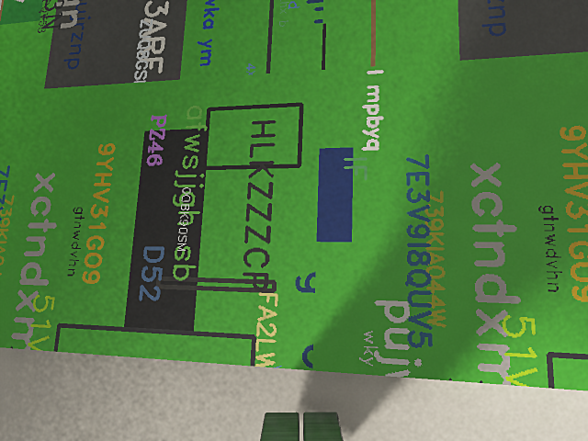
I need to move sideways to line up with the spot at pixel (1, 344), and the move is 8.1 centimeters left.
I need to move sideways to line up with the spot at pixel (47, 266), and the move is 6.9 centimeters left.
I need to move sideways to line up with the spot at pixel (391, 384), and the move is 2.2 centimeters right.
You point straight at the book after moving 0.0 centimeters left and 5.4 centimeters up.
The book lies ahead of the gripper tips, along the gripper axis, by 2.4 centimeters.
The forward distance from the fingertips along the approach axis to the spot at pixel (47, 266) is 2.8 centimeters.
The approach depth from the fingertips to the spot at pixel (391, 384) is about 0.8 centimeters.
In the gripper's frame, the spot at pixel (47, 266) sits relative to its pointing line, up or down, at 3.1 centimeters up.
